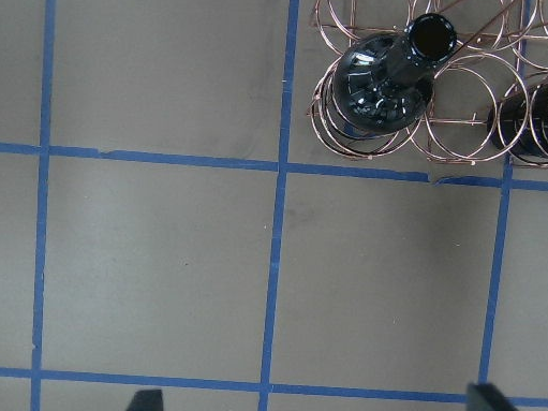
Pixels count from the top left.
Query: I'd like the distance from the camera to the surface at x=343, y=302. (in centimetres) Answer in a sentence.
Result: The camera is 53 cm from the surface at x=343, y=302.
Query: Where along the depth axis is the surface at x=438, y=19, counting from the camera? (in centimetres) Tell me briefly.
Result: Around 26 cm.
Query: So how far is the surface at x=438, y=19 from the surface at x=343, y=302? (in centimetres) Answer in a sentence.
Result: It comes to 34 cm.
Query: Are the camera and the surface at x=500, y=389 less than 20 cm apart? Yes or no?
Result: No
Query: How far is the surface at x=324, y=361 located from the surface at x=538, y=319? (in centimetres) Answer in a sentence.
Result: It comes to 24 cm.
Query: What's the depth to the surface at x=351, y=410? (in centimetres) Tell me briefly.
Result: Somewhere near 54 cm.
